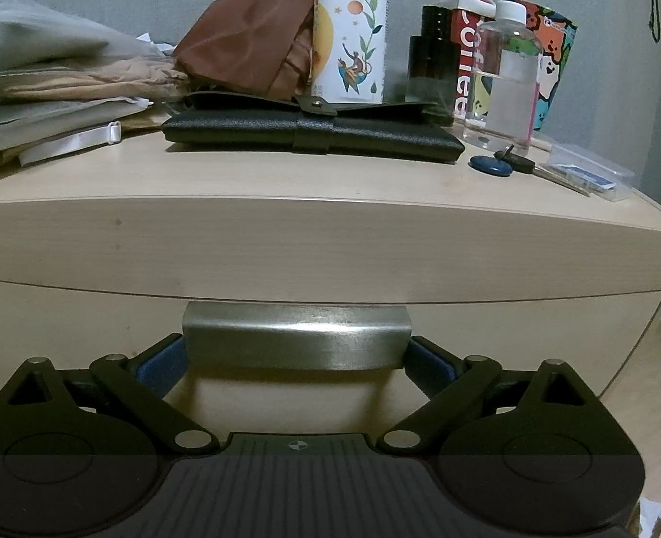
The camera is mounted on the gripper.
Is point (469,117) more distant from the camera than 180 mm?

Yep

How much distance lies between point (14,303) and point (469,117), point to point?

~335 mm

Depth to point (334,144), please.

~176 mm

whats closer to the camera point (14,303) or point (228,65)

Point (14,303)

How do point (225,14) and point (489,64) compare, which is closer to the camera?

Point (489,64)

